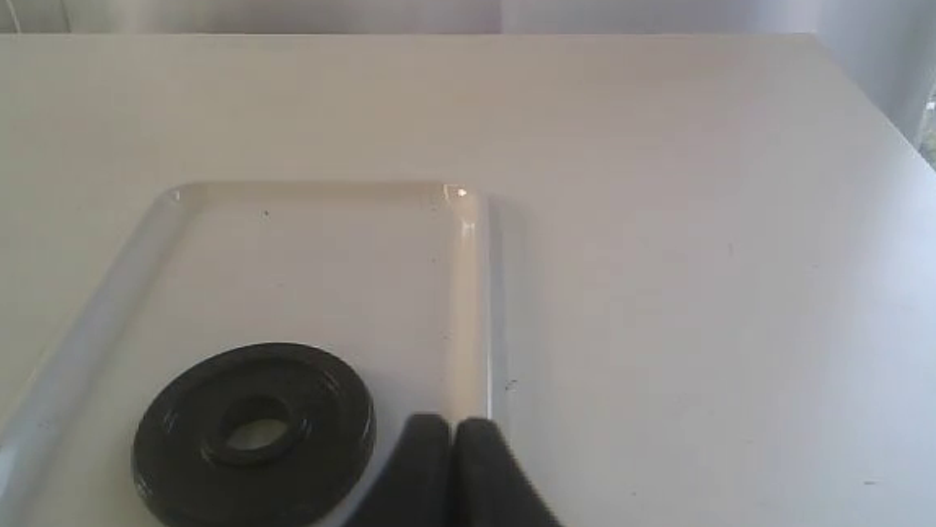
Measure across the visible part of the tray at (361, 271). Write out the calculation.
Real size ≈ 20.5 cm
Edges: (31, 380), (490, 380)
Apparent size = 490 − 31 = 459 px
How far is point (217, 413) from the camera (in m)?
0.333
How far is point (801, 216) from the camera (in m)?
0.456
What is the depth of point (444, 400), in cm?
35.0
